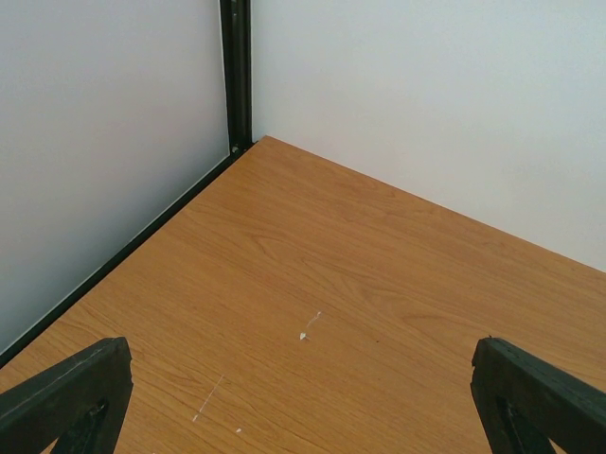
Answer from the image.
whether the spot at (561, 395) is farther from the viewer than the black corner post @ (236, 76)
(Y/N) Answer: N
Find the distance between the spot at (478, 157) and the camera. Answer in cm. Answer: Around 47 cm.
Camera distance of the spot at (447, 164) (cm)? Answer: Roughly 50 cm from the viewpoint.
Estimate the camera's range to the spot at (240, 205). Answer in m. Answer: Approximately 0.50 m.
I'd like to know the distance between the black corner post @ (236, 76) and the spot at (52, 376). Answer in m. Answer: Around 0.54 m.
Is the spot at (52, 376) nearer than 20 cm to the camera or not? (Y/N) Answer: Y
